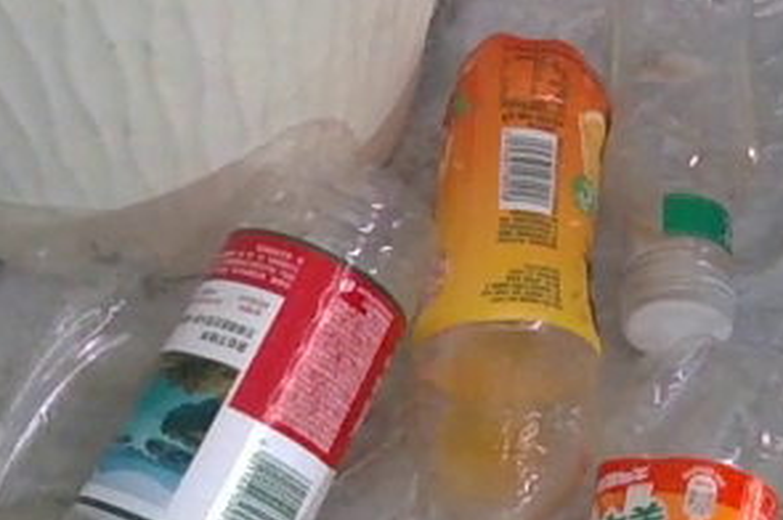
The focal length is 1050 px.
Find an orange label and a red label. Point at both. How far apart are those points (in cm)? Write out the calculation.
Orange label: at (532, 107), depth ≈ 36.8 cm
Red label: at (319, 364), depth ≈ 29.8 cm
Difference in the image plane ≈ 10.4 cm
Depth difference = 36.8 - 29.8 = 7.0 cm
Distance = sqrt(difference in the image plane^2 + depth difference^2) = sqrt(10.4^2 + 7.0^2) = 12.5 cm
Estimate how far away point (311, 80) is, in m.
0.321
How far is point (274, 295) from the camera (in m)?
0.299
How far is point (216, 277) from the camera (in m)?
0.309
